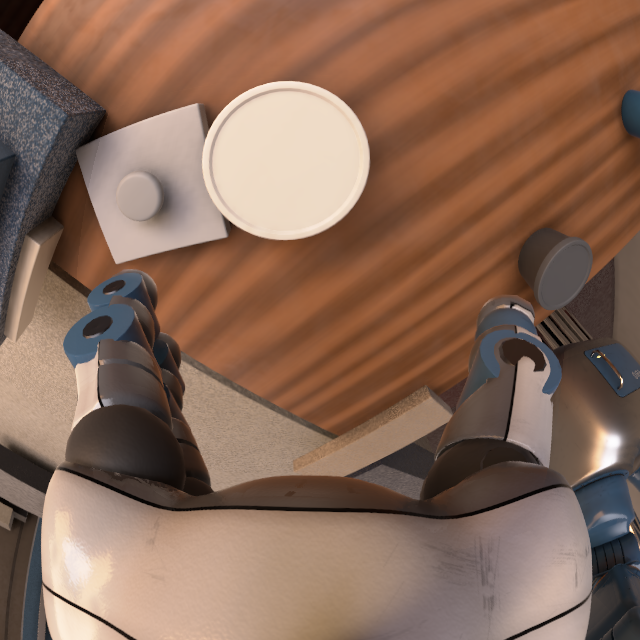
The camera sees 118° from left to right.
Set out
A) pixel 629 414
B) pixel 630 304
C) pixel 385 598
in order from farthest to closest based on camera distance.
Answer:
1. pixel 630 304
2. pixel 629 414
3. pixel 385 598

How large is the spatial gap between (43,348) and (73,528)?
62.2cm

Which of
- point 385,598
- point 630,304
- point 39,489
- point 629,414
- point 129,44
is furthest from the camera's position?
point 630,304

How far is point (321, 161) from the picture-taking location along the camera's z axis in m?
0.191

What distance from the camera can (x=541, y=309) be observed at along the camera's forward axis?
37.6 cm

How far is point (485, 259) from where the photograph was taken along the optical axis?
0.313 m

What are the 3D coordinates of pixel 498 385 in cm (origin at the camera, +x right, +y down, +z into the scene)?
(4.3, 1.6, 6.6)

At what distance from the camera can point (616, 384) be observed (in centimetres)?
37.9

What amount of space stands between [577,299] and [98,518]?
2.162 m

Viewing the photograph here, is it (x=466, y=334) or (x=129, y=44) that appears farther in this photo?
(x=466, y=334)

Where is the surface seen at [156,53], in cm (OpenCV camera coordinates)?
(-12.7, -20.7, 15.4)

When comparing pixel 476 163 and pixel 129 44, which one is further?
pixel 476 163

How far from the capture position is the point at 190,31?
14.9 centimetres

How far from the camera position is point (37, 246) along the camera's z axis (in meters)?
0.189

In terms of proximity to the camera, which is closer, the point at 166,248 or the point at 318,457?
the point at 166,248

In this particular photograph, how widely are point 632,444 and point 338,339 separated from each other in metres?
0.546

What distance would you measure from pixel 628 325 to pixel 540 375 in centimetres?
259.2

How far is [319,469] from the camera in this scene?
51.5cm

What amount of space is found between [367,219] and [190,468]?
251 mm

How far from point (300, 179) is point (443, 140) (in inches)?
5.57

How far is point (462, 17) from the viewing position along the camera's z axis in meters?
0.154

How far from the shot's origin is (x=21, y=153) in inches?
5.07

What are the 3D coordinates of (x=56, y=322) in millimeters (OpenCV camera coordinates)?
(-442, 4, 392)
